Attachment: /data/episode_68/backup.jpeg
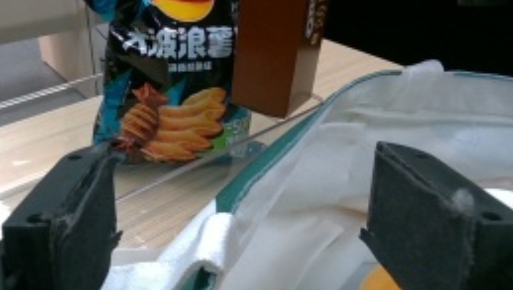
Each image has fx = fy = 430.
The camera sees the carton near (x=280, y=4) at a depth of 27.7 centimetres.
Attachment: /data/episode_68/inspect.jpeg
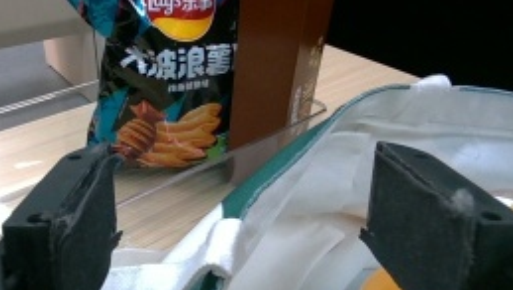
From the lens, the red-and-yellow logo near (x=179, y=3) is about 29.9 centimetres away.
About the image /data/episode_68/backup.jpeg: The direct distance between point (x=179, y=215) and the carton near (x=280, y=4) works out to 17.5 centimetres.
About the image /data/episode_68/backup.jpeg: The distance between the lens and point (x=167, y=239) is 31.5 centimetres.
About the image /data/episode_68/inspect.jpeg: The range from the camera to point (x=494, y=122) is 29.3 centimetres.
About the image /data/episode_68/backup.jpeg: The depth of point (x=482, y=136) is 29.1 centimetres.
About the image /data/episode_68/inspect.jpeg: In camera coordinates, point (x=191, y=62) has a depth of 30.7 centimetres.
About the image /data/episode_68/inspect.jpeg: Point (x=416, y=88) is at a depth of 25.2 centimetres.
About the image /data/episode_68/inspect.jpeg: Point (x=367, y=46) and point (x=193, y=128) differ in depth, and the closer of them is point (x=193, y=128).
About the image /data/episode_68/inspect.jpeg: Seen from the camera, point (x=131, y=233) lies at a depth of 32.3 centimetres.
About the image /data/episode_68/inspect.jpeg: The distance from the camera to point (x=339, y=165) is 28.2 centimetres.
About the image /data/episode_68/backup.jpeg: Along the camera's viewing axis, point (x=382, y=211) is 9.7 centimetres out.
